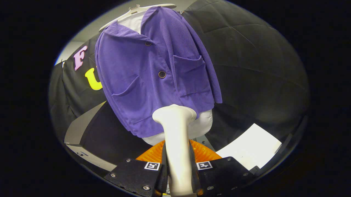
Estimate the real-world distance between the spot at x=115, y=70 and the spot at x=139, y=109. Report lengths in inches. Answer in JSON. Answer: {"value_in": 6.8}
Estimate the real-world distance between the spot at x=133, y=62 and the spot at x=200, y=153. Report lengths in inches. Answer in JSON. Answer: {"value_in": 11.6}
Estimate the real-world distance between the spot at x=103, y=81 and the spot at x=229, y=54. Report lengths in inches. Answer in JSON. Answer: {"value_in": 29.6}
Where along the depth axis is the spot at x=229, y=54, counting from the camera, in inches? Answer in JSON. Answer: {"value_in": 19.1}
